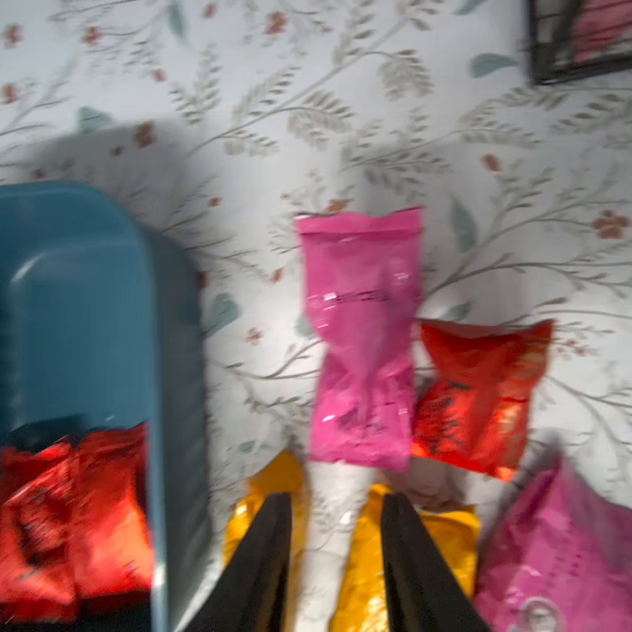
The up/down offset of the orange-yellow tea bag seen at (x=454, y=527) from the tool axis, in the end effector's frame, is 0.076 m down.
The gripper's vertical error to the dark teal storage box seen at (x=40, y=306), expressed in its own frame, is 0.020 m down.
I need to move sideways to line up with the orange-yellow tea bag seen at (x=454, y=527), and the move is 0.054 m to the right.
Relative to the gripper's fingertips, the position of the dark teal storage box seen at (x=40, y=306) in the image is higher.
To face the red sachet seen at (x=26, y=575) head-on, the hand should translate 0.183 m to the left and 0.132 m down.
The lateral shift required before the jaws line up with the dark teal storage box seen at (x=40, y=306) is 0.212 m to the left.
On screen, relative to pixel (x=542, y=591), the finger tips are higher.
